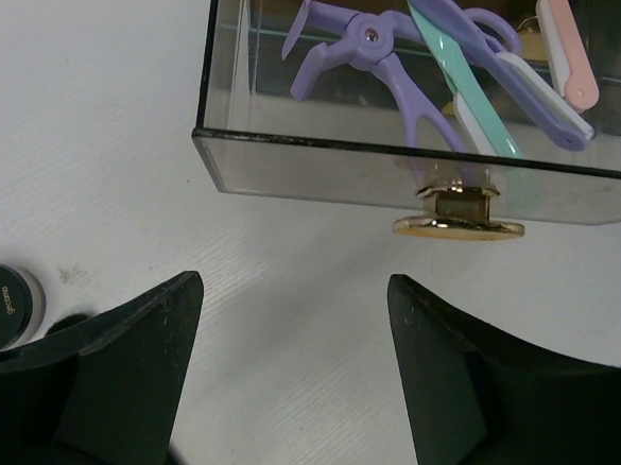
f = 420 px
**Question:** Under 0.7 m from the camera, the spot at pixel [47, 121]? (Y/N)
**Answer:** Y.

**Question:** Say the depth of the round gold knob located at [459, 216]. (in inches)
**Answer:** 5.0 in.

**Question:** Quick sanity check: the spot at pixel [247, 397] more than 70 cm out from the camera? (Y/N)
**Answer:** N.

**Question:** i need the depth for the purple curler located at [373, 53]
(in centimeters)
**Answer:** 15.0 cm.

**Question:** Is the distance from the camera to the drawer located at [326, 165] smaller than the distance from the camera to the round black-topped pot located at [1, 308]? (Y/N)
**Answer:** Y.

